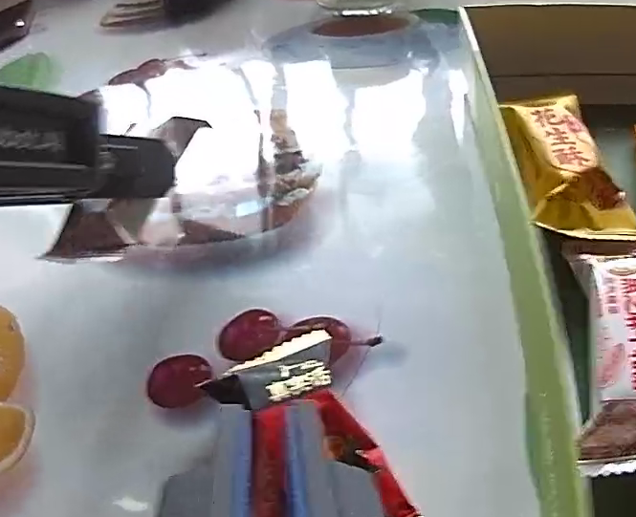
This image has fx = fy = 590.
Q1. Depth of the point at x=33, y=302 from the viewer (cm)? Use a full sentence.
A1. The distance from the camera to the point at x=33, y=302 is 19.8 centimetres.

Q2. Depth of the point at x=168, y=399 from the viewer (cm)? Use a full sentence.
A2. The distance from the camera to the point at x=168, y=399 is 16.3 centimetres.

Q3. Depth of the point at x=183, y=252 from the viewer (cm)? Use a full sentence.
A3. The distance from the camera to the point at x=183, y=252 is 20.2 centimetres.

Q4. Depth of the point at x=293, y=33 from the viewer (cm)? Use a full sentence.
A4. The distance from the camera to the point at x=293, y=33 is 30.5 centimetres.

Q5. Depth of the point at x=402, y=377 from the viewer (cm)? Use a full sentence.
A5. The distance from the camera to the point at x=402, y=377 is 15.8 centimetres.

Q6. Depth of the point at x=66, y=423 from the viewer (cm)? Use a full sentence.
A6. The distance from the camera to the point at x=66, y=423 is 16.2 centimetres.

